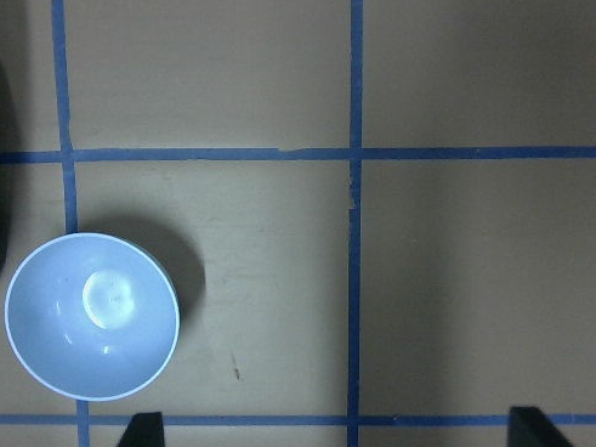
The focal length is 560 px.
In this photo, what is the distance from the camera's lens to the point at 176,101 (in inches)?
18.16

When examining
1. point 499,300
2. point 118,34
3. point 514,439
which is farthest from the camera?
point 499,300

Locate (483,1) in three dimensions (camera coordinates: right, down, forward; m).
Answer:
(0.149, -0.178, 0.452)

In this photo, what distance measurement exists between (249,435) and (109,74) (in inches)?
13.17

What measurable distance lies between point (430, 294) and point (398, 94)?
17.2cm

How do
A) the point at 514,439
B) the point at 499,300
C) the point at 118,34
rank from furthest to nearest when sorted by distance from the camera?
the point at 499,300 → the point at 118,34 → the point at 514,439

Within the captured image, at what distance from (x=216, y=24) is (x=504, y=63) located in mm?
235

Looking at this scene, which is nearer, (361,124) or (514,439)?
(514,439)

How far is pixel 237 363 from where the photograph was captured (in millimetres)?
497

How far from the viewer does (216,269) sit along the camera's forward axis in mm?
484

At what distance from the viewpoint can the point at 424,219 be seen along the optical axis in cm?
47.8

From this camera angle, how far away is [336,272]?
48.5cm

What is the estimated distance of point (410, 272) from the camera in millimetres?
485

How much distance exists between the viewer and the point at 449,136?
0.468m

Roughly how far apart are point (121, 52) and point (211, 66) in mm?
74

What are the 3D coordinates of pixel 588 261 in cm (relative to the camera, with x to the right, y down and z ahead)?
(24.8, 3.3, 48.6)

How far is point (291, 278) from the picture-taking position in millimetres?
485

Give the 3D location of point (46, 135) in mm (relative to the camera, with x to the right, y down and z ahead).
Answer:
(-209, -73, 464)

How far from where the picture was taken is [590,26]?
0.456 metres

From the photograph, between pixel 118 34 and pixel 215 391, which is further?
pixel 215 391

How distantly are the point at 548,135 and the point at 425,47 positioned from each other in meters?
0.125

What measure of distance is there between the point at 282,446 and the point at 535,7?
43.0 centimetres
